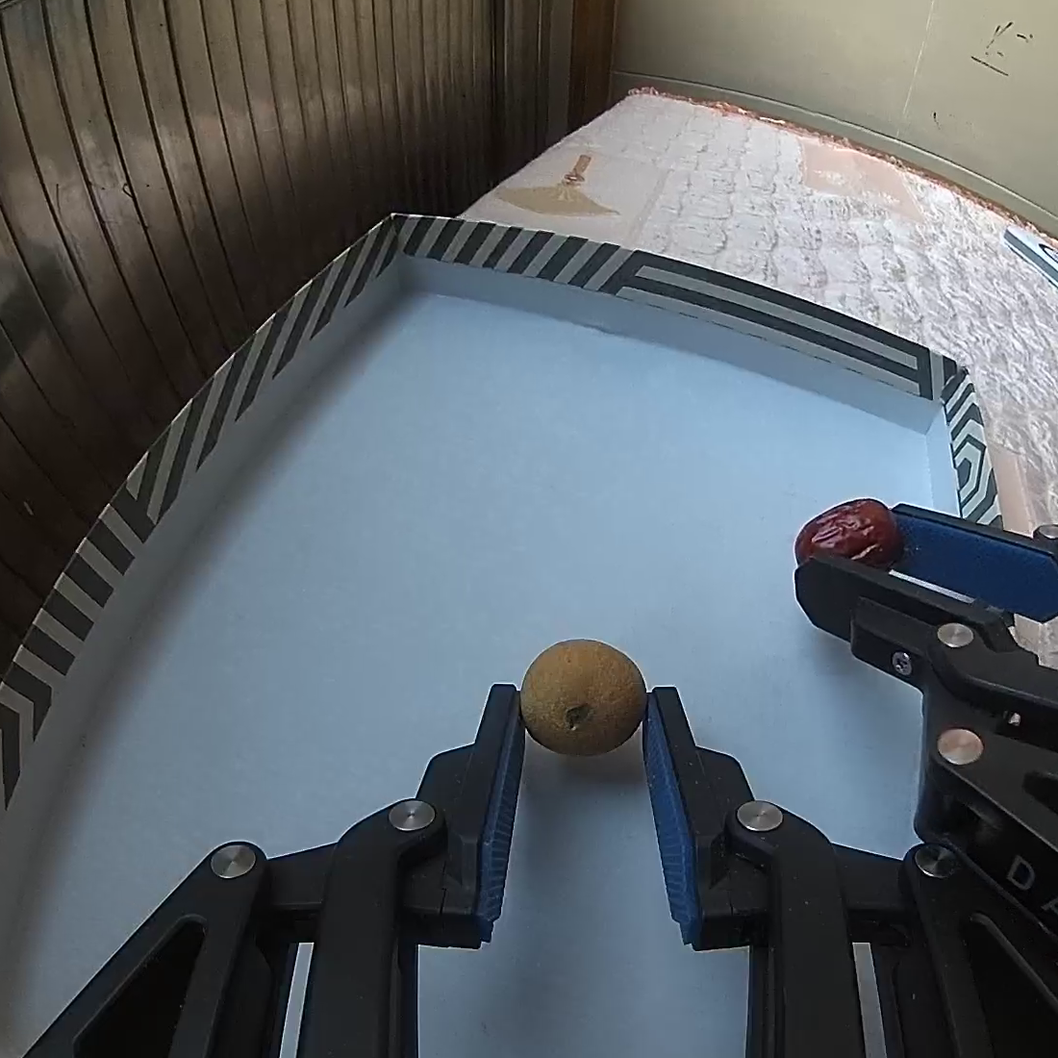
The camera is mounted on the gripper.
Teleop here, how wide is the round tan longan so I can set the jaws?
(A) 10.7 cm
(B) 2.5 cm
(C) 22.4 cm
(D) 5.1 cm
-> (B) 2.5 cm
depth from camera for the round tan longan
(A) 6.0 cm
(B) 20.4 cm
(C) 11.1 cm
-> (C) 11.1 cm
